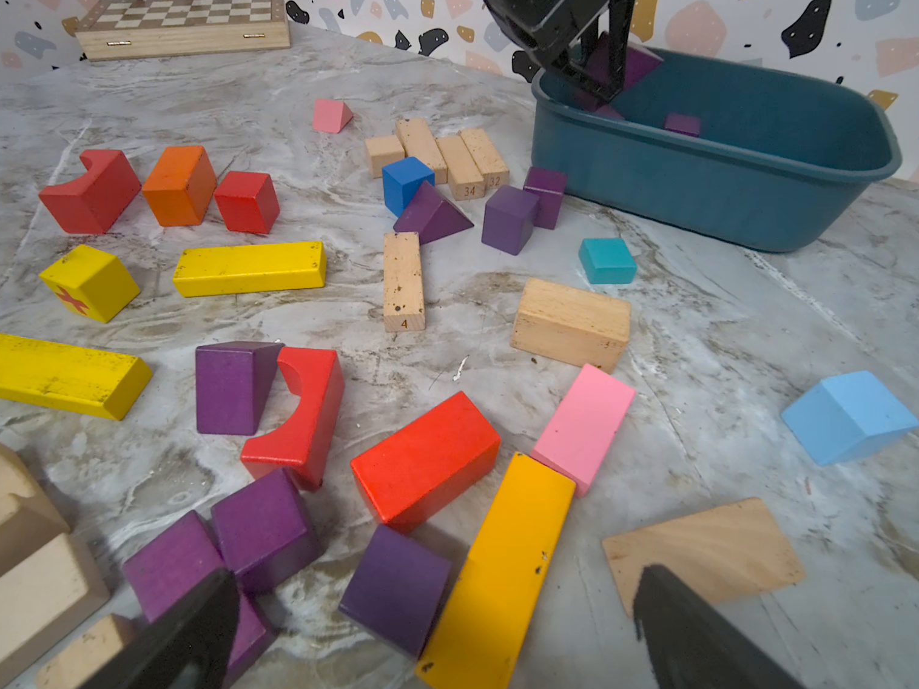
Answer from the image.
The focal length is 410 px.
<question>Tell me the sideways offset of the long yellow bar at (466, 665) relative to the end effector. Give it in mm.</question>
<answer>8 mm to the right.</answer>
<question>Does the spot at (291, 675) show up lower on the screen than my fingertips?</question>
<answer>Yes.</answer>
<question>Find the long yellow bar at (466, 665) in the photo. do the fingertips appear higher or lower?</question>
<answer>Higher.</answer>
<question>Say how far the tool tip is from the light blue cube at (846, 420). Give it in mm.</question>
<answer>208 mm.</answer>
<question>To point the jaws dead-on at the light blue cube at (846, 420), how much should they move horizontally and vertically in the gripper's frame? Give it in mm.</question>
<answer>185 mm to the right, then 21 mm down.</answer>
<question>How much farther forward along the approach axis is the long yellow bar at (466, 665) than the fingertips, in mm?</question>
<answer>18 mm.</answer>
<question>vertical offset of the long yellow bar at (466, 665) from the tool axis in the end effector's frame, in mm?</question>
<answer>63 mm down.</answer>
